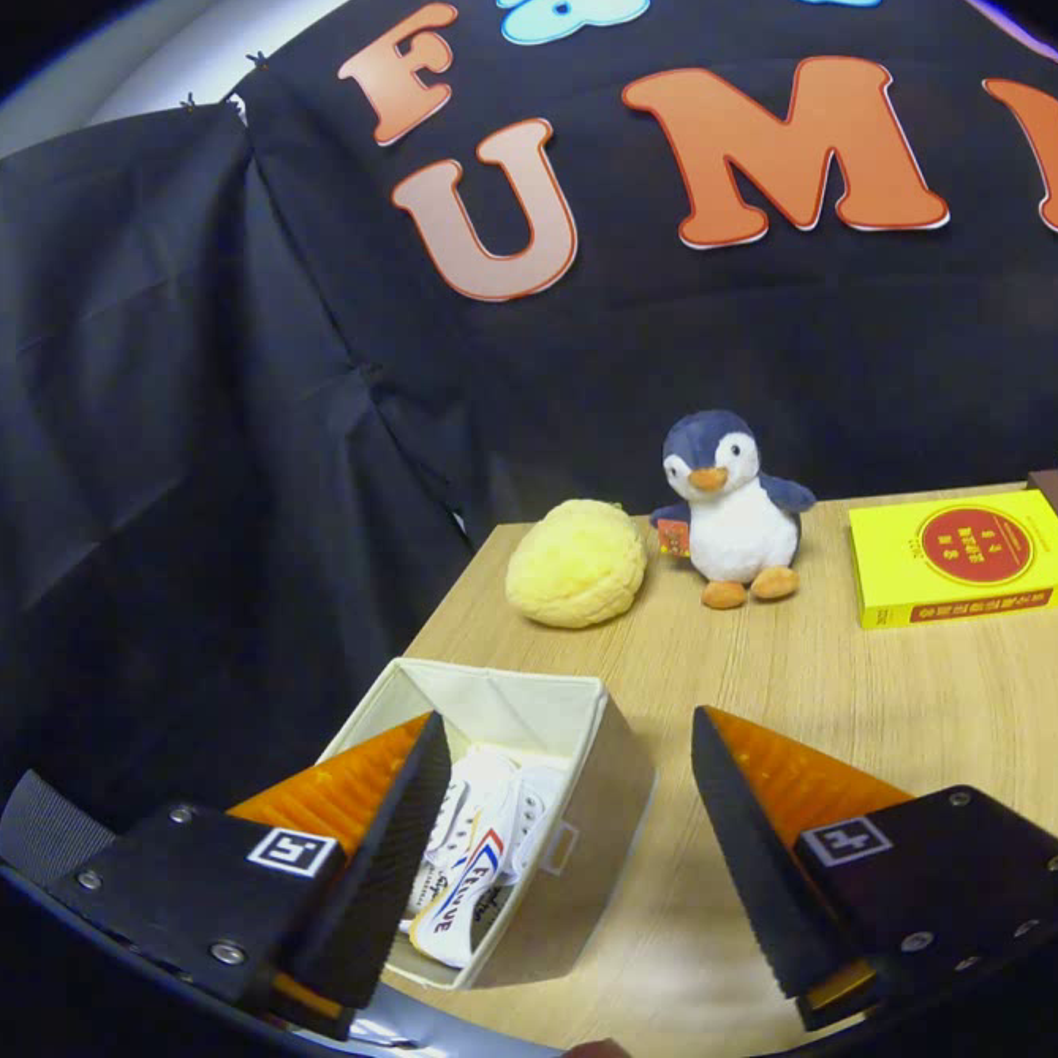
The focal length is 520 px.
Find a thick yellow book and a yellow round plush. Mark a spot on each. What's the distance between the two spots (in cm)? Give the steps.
Thick yellow book: pixel (965, 557), depth ≈ 40.7 cm
Yellow round plush: pixel (579, 557), depth ≈ 53.1 cm
Gap in the image plane ≈ 38.8 cm
Depth gap = 53.1 - 40.7 = 12.4 cm
Distance = sqrt(gap in the image plane^2 + depth gap^2) = sqrt(38.8^2 + 12.4^2) = 40.7 cm
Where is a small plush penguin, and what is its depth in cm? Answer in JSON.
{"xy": [747, 506], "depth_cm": 49.8}
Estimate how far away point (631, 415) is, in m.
0.81
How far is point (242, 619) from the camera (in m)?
0.79
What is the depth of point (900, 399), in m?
0.58
